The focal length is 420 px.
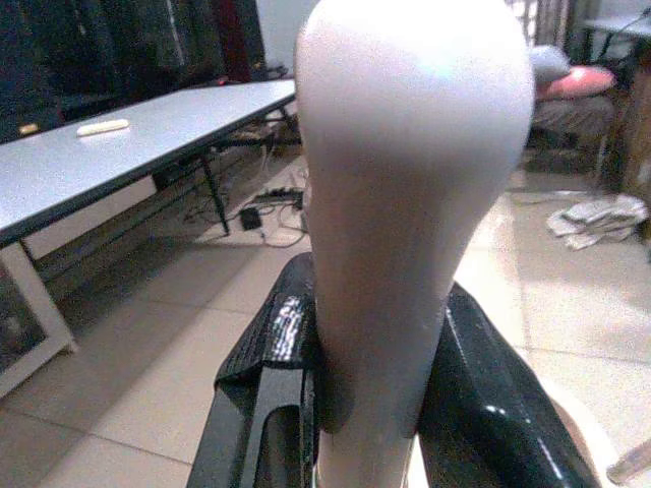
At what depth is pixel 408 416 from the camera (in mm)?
71

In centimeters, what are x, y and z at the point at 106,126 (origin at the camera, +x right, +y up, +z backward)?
(-57.0, 30.0, -105.5)

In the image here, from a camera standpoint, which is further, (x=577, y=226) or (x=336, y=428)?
(x=577, y=226)

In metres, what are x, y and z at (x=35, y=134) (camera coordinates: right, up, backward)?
(-0.857, 0.318, -1.204)

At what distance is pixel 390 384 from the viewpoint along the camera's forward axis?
0.064 m

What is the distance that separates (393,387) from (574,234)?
1651mm

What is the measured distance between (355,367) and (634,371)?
116.7 centimetres

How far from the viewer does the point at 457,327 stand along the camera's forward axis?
0.070m

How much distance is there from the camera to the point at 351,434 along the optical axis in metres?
0.073

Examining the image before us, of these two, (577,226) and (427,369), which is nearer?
(427,369)

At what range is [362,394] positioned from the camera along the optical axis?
66mm

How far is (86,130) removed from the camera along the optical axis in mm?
1046

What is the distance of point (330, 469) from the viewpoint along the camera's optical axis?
0.084 meters

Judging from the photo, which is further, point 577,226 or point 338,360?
point 577,226

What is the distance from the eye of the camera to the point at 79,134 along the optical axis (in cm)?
103.9

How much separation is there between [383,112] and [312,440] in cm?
4.6

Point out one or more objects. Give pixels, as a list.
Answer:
- brush handle [407, 202]
